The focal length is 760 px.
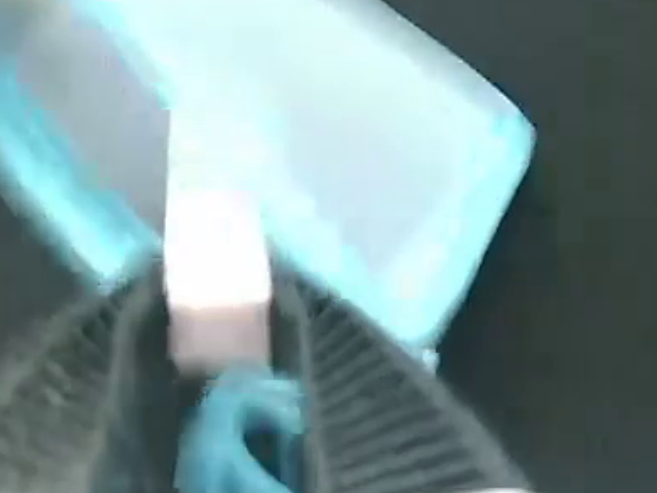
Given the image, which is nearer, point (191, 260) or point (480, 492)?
point (480, 492)

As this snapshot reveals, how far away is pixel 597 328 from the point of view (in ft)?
0.921

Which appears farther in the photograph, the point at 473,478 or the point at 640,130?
the point at 640,130

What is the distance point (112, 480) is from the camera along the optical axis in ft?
0.305

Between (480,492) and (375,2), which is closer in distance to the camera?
(480,492)

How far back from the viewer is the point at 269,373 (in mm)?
129

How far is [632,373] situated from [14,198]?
0.219 metres

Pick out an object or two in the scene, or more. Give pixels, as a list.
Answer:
- pouch [311, 73]

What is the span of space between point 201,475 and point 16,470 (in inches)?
1.75

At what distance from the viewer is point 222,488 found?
125 mm

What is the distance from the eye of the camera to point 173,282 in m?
0.123

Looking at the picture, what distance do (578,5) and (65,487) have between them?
0.332 m

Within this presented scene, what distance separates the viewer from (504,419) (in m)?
0.259

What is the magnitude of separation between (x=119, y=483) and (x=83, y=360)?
0.017 m

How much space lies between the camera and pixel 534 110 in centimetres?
31.9

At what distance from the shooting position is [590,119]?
1.056ft

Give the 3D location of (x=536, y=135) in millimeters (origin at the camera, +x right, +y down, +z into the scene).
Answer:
(82, -44, 313)

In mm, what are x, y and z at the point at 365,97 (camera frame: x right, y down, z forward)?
(14, -57, 291)
